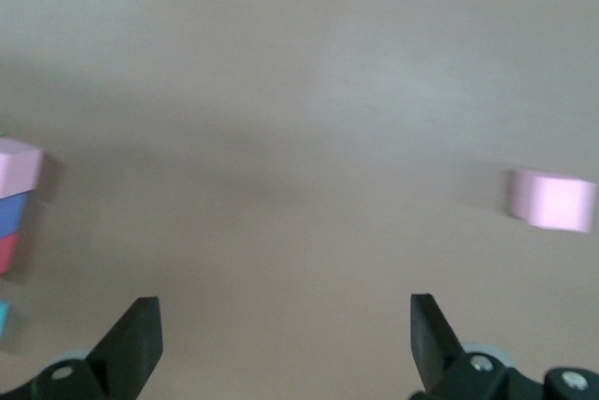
Which side of the purple foam cube at pixel <554, 201> would you tap to send it away from the middle of the picture, right or left?
a. left b. right
-> a
Suppose the image were accidentally flipped horizontally. Would the pink block at pixel <1, 167> then show up to the right or left of the purple foam cube at pixel <554, 201>?
a. left b. right
-> b
Starting at the middle of the photo, does the path to the pink block at pixel <1, 167> head away from or towards the left border?
a. away from b. towards
-> b
